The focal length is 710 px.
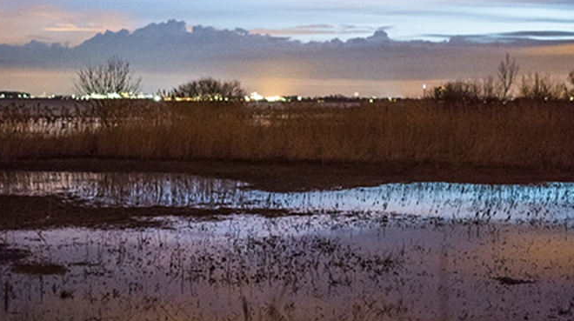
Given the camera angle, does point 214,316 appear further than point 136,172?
No

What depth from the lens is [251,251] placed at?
9.76 m

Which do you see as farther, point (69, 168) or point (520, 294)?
point (69, 168)

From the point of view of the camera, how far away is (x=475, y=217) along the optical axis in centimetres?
1310

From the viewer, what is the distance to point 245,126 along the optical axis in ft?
75.1

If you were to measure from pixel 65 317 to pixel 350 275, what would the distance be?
3.43m

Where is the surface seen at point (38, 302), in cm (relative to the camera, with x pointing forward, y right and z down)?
(733, -258, 147)

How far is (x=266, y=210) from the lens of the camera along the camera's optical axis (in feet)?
44.2

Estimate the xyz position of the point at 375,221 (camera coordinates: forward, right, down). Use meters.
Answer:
(12.53, 1.53, 1.05)

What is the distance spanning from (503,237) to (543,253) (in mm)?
1151

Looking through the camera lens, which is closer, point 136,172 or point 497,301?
point 497,301

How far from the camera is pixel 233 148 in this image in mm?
22088

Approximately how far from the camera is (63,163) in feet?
68.2

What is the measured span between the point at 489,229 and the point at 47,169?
12.8 m

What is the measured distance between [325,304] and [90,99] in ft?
66.1

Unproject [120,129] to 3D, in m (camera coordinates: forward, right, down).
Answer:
(22.86, -5.45, -1.02)

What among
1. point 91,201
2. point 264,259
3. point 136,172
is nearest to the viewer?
point 264,259

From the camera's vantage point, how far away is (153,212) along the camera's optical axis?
1290cm

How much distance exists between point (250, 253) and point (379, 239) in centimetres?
230

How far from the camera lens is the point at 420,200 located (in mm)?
15209

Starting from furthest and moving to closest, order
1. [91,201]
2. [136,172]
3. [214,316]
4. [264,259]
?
1. [136,172]
2. [91,201]
3. [264,259]
4. [214,316]

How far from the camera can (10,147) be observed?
72.3 feet

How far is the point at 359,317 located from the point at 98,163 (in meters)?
15.5
